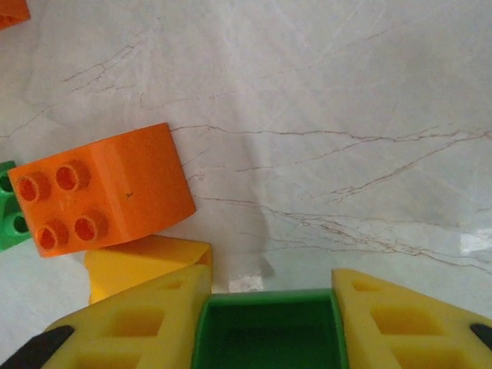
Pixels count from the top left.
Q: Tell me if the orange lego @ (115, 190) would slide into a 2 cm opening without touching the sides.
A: Nope
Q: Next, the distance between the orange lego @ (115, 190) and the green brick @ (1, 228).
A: Approx. 6.0 cm
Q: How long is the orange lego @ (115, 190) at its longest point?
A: Approx. 5.4 cm
